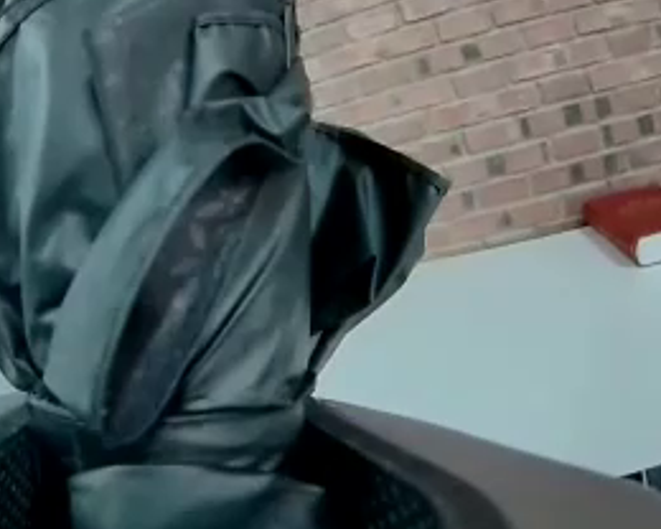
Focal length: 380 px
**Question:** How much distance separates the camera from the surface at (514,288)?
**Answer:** It's 70.3 centimeters away.

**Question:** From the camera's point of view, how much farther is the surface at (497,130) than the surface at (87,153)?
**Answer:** by 76.4 centimeters

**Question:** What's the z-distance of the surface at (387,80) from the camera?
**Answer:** Maybe 80.7 centimeters.

